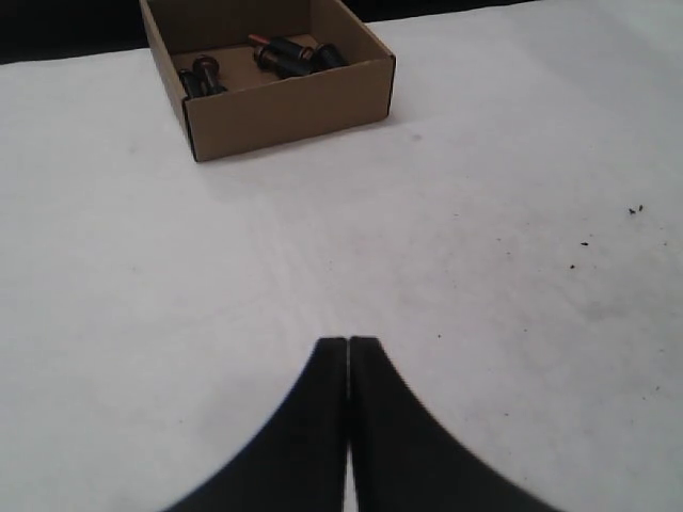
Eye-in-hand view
Operator: Can you tell how far the spot at pixel x=552, y=118 is from the camera?
Robot: Around 41 cm
Operator: Is the spot at pixel x=596, y=322 at a shallower depth than the spot at pixel x=316, y=362?
Robot: No
Operator: How far does the camera sit from the spot at pixel x=77, y=176?
Robot: Around 34 cm
Operator: From this vantage point, how far off is the spot at pixel x=560, y=481?
Robot: Around 22 cm
Operator: What distance separates the spot at pixel x=560, y=197 from the camera?
Robot: Around 35 cm
Operator: Distance of the spot at pixel x=380, y=335 from the lens?
Robot: Around 27 cm
Operator: Now find how far the spot at pixel x=316, y=362 is from the spot at pixel x=380, y=335.
Robot: Around 17 cm
